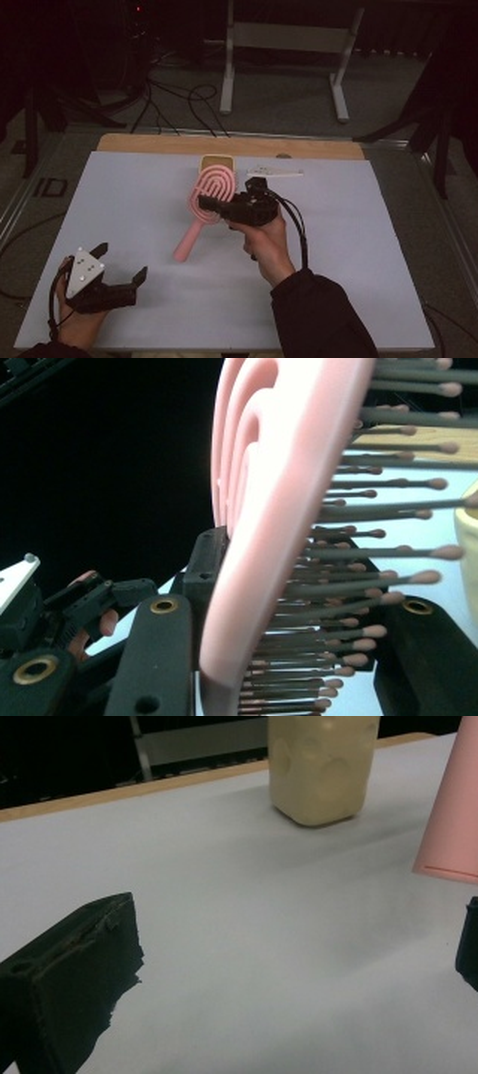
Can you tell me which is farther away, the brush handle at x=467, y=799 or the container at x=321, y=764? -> container
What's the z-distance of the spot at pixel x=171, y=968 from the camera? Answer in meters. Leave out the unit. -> 0.203
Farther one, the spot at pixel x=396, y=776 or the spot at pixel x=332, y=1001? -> spot at pixel x=396, y=776
